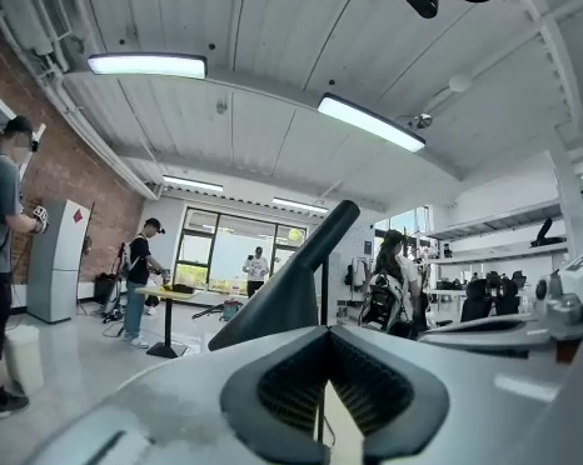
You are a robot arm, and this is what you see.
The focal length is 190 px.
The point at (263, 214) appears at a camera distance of 4.61 metres.
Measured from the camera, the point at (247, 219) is 4.56 metres away.
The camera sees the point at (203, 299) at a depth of 3.99 metres.
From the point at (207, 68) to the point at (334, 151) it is 1.69 metres.
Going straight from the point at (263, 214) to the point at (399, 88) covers 3.85 metres.
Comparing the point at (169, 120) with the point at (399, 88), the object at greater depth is the point at (169, 120).
